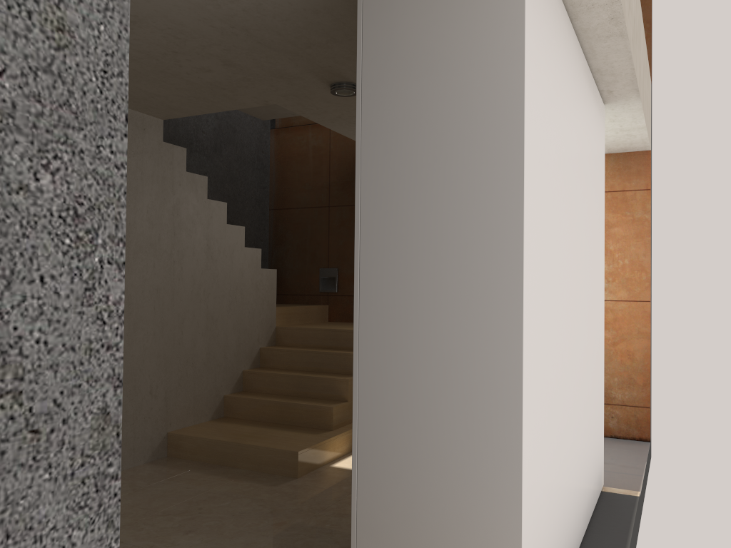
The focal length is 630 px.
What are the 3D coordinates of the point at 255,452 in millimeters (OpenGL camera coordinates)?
(-755, -1233, -4365)

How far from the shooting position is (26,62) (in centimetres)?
24

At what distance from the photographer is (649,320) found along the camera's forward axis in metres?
5.48

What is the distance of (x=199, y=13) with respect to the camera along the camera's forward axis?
284cm

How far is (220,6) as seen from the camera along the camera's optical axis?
9.06ft

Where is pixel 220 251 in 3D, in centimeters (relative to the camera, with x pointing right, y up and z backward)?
(-121, 19, -527)

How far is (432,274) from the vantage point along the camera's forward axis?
2.13m

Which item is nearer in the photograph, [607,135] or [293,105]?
[293,105]

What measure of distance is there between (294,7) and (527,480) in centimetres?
214

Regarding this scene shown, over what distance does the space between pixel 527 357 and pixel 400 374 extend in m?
0.43

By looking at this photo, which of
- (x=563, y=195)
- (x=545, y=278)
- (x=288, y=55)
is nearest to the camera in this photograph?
(x=545, y=278)

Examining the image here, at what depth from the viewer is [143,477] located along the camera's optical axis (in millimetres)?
4206

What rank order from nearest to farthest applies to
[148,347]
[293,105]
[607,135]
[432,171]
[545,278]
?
1. [432,171]
2. [545,278]
3. [293,105]
4. [148,347]
5. [607,135]

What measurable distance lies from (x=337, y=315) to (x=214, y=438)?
8.30 feet

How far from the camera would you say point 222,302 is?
529 centimetres

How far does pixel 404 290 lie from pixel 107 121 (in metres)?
1.92

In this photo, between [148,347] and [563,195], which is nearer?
[563,195]

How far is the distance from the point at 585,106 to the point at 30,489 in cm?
345

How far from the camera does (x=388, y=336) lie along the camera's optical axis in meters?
2.19

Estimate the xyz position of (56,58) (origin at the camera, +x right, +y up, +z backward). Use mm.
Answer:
(-122, 85, -250)

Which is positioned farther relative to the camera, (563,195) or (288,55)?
(288,55)

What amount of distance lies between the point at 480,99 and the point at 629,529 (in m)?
2.57

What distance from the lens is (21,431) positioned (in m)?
0.24
